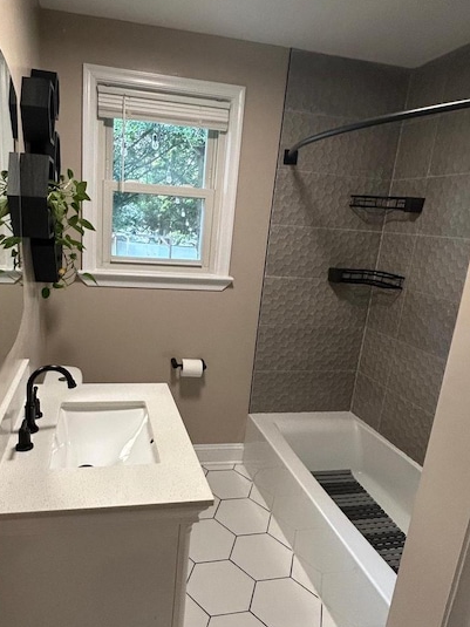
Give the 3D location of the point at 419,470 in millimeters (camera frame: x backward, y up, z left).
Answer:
(-2202, -807, -917)

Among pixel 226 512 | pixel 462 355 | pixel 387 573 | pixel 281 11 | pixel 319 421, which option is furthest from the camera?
pixel 319 421

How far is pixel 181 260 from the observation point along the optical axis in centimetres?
238

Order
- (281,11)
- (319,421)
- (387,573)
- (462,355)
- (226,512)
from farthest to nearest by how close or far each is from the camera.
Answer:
1. (319,421)
2. (226,512)
3. (281,11)
4. (387,573)
5. (462,355)

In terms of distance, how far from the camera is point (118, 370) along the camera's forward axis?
2.33m

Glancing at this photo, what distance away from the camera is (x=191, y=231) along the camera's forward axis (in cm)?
239

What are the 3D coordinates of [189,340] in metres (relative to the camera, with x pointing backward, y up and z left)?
(-2.41, -0.16, 0.28)

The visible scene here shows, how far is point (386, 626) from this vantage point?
1.35m

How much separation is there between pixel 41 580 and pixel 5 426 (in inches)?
16.9

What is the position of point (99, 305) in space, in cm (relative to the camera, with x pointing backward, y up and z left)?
(-221, 4, 75)

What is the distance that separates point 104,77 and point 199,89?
0.47 meters

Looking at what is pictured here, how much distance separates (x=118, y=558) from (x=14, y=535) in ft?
0.87

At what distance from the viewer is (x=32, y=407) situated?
1269mm

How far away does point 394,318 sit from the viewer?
2.49 metres

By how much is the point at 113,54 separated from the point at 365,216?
1.60 metres

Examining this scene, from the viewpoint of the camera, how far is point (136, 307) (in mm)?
2281

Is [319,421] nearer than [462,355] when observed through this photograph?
No

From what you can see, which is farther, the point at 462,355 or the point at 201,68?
the point at 201,68

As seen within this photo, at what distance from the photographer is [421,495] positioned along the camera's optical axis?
1242mm

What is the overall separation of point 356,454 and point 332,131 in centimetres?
183

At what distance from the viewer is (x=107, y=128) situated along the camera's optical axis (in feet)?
6.94

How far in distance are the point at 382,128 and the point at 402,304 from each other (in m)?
0.99

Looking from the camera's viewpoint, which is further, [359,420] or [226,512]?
[359,420]
